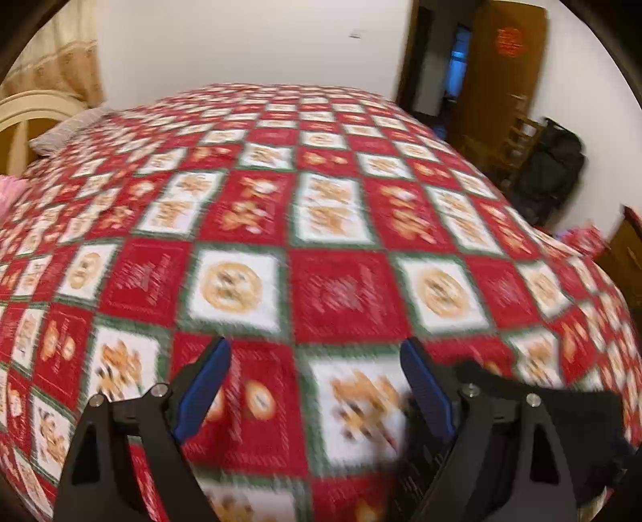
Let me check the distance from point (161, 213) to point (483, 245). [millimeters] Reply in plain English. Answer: The real-world distance between point (161, 213) and point (483, 245) is approximately 409 millimeters.
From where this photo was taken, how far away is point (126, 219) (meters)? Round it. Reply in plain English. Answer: Along the camera's viewing axis, point (126, 219) is 0.25 meters out.
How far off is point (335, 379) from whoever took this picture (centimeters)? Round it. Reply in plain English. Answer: Point (335, 379) is at a depth of 16 centimeters.
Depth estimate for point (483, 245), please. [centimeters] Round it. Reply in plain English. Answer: The range from the camera to point (483, 245) is 26 centimeters.
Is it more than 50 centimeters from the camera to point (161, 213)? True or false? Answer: False.
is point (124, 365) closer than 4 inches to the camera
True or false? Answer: False.
